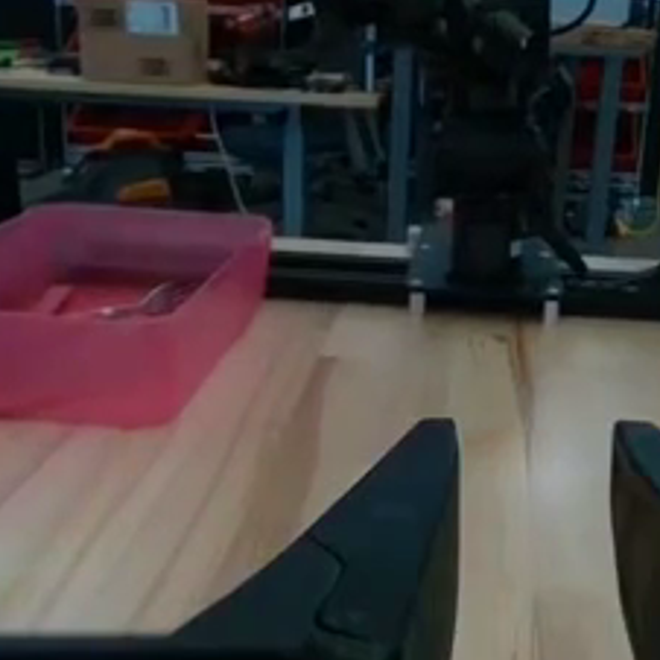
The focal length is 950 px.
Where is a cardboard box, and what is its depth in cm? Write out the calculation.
Location: (138, 39)
Endpoints: (78, 35), (210, 41)
Size in pixels = sqrt((210 - 78)**2 + (41 - 35)**2) = 132 px
True size ~ 36.0 cm
Depth = focal length * true size / size in pixels = 950 * 36.0 / 132 = 259.1 cm
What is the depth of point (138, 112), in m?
3.372
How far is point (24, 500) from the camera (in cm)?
45.8
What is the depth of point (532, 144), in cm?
71.3
